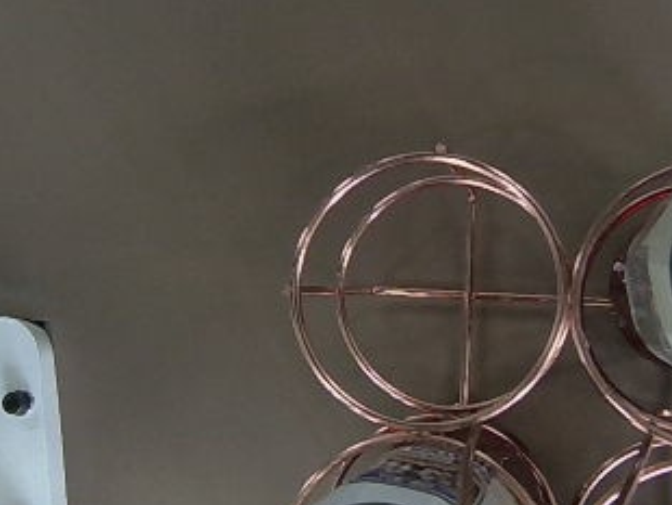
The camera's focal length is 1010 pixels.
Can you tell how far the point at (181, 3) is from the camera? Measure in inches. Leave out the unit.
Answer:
18.4
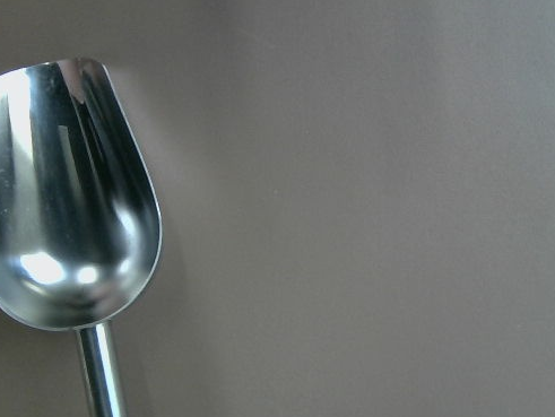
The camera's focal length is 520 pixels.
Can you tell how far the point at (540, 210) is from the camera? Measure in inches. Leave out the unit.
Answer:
12.1
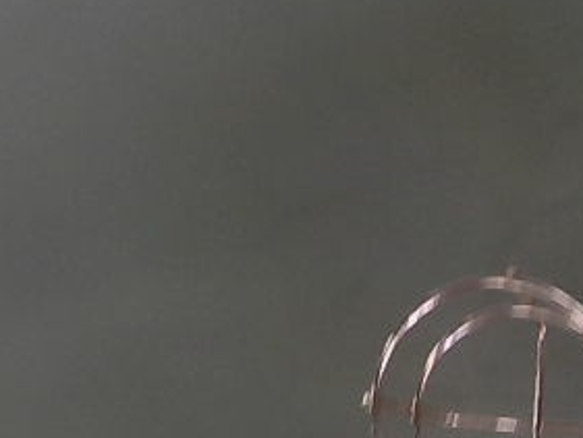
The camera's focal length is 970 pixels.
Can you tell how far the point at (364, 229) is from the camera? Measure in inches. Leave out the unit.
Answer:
19.6
